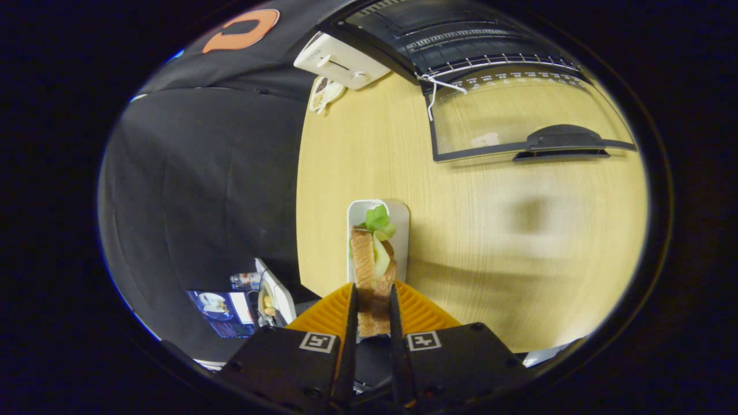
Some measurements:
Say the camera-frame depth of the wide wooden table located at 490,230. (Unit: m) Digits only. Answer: 0.169
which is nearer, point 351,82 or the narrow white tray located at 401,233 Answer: narrow white tray located at 401,233
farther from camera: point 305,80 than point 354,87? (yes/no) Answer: Yes
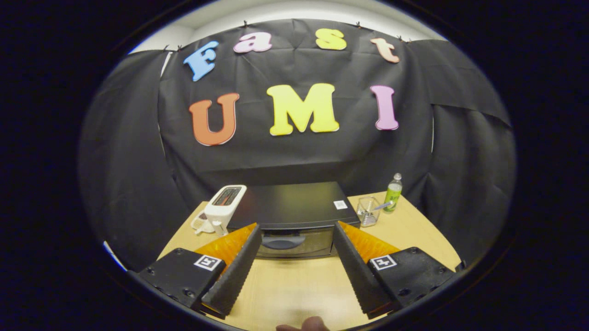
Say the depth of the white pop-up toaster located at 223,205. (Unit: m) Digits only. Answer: 0.441
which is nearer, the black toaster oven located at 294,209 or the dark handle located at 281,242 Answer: dark handle
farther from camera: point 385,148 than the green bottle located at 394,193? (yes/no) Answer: Yes
